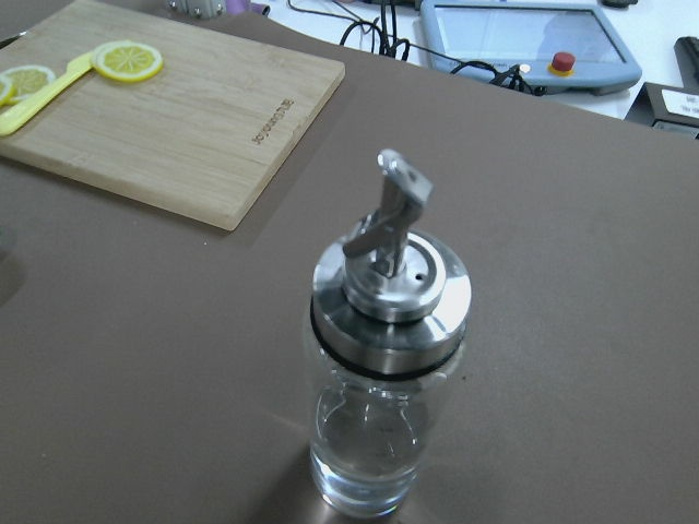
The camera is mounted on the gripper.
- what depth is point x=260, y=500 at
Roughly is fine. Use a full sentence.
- In camera coordinates, point x=260, y=500 has a depth of 10 inches.
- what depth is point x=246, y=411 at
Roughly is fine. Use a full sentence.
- In camera coordinates, point x=246, y=411 has a depth of 12 inches.
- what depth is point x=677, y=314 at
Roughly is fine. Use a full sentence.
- In camera coordinates, point x=677, y=314 has a depth of 14 inches.
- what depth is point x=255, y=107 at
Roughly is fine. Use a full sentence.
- In camera coordinates, point x=255, y=107 has a depth of 18 inches.
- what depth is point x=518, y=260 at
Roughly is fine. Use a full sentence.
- In camera coordinates, point x=518, y=260 has a depth of 15 inches.
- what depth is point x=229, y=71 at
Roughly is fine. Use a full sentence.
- In camera coordinates, point x=229, y=71 has a depth of 20 inches.
